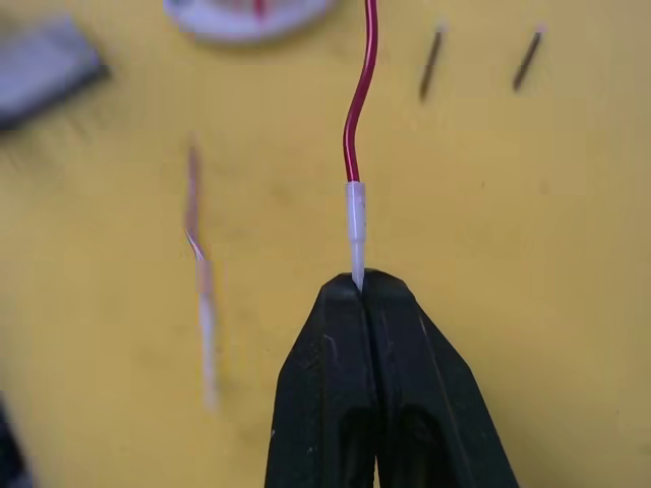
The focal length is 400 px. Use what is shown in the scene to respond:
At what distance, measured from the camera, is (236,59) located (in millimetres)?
204

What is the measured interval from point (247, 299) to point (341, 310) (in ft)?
0.282

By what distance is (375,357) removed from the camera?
6.8 centimetres

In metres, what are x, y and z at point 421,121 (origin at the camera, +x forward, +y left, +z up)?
(0.180, -0.044, 0.054)

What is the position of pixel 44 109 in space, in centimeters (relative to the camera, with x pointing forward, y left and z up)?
(20.2, 14.6, 6.7)

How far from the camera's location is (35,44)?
22.1 centimetres

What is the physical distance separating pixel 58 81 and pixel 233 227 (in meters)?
0.136

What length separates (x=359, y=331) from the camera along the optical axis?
0.232 feet

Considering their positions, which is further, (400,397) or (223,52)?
(223,52)

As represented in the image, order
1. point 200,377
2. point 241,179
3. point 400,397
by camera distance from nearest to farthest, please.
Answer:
point 400,397
point 200,377
point 241,179

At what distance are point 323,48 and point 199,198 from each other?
0.101 meters

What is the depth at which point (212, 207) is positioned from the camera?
0.172 m

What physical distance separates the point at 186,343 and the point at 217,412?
28mm

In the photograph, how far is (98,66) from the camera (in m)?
0.211

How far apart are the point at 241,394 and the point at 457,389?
3.90 inches

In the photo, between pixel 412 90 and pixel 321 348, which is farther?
pixel 412 90

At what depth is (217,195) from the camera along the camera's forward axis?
17.4 centimetres

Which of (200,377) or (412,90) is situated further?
(412,90)

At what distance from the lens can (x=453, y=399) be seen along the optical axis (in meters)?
0.061

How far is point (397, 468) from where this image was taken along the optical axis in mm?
63

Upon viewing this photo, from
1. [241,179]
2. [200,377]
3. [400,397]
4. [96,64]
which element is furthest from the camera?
[96,64]

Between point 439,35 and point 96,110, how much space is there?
18.0 centimetres

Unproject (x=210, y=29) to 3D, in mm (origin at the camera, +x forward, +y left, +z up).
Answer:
(214, 63, 114)
